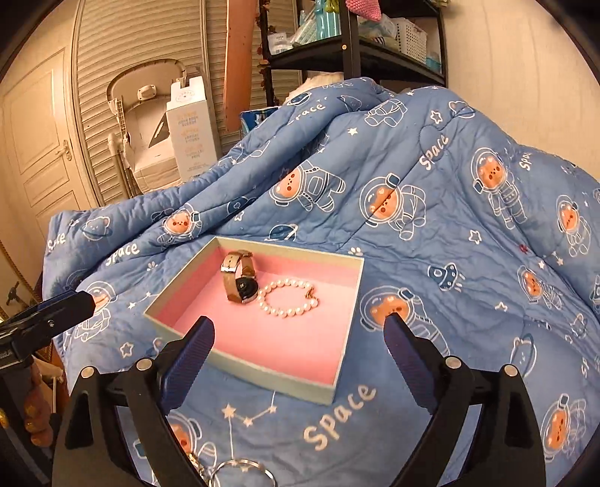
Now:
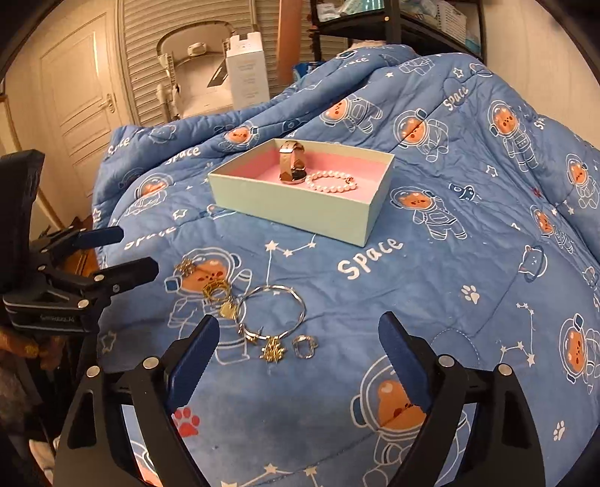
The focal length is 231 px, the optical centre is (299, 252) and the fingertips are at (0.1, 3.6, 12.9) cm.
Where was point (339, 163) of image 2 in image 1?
[296, 268]
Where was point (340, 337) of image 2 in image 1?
out of view
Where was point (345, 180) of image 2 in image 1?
[304, 291]
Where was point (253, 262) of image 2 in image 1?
[214, 432]
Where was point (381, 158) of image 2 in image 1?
[348, 262]
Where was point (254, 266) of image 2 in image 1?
[215, 438]
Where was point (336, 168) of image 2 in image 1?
[293, 273]
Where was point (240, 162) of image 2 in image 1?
[176, 286]
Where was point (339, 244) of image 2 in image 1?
[303, 405]
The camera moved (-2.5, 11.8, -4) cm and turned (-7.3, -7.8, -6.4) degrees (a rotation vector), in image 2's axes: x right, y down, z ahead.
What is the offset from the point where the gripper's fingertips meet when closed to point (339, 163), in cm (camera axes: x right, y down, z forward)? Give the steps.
Same point in image 1: (296, 268)
Lens distortion: too large to triangulate
Depth ≈ 32.4 cm
Right of the camera ≈ 5.9 cm
Down from the camera ≈ -13.4 cm
Offset = (right, down, depth) - fingertips = (5.9, -13.4, 32.4) - (0.1, 3.6, 12.9) = (5.8, -17.0, 19.5) cm
Between the fingers? no
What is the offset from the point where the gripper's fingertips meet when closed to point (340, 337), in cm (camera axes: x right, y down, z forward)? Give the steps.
Same point in image 1: out of view, so can't triangulate
Depth ≈ 15.3 cm
Right of the camera ≈ 2.9 cm
Down from the camera ≈ 6.0 cm
Offset = (right, down, depth) - fingertips = (2.9, 6.0, 15.3) - (0.1, 3.6, 12.9) = (2.8, 2.4, 2.4) cm
Between the fingers? no
